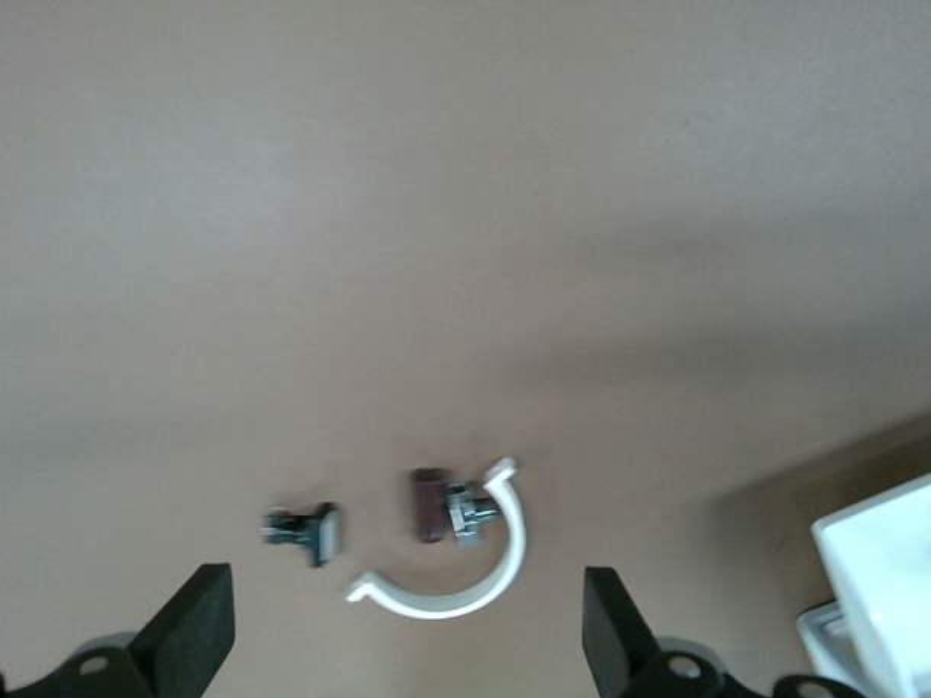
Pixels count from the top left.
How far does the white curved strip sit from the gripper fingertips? The straight-line distance between the gripper tips and the white curved strip is 42.8 centimetres.
